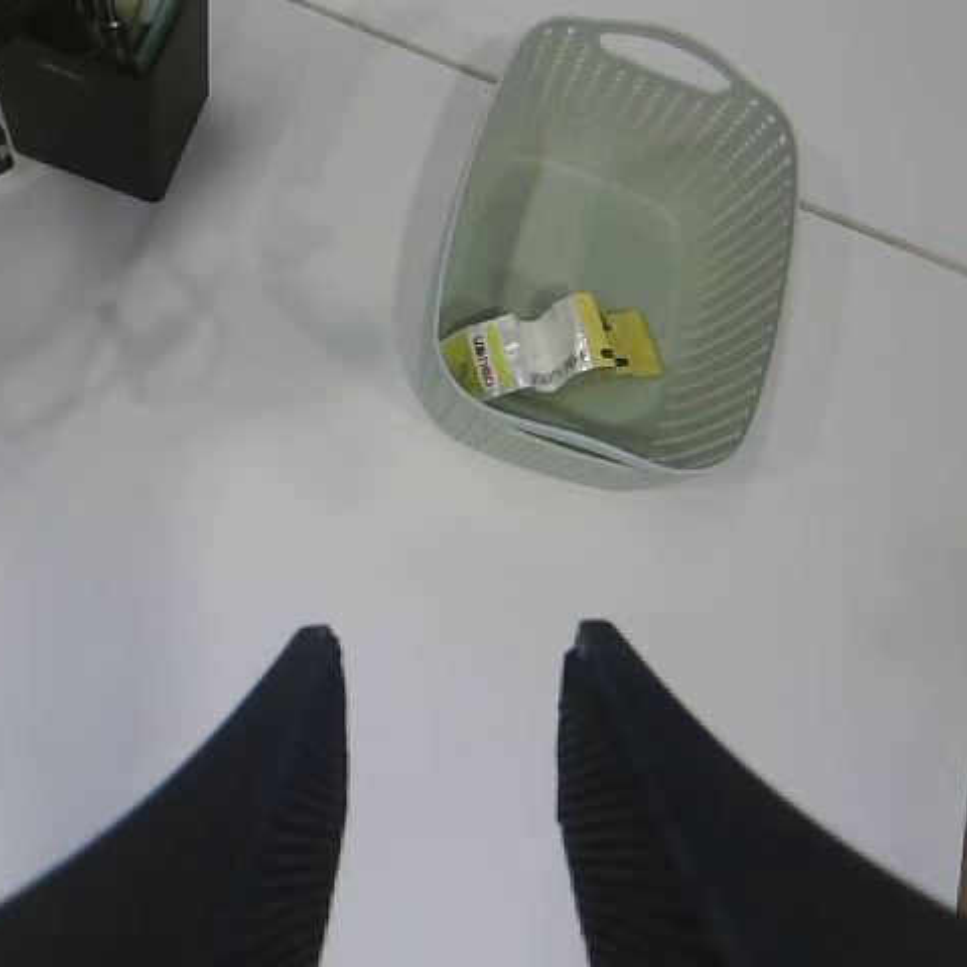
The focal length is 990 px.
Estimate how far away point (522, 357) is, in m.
0.484
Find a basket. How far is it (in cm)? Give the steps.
Pixel: (623, 182)
Endpoints: (454, 213), (782, 297)
Size in pixels = √((782 - 454)² + (297 - 213)²) = 339 px
Actual size ≈ 17.0 cm
Depth = focal length · actual size / size in pixels = 990 · 17.0 / 339 = 49.6 cm
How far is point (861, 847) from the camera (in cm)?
48.1
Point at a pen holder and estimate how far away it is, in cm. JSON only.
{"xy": [113, 125], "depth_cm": 43.6}
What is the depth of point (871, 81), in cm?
61.5
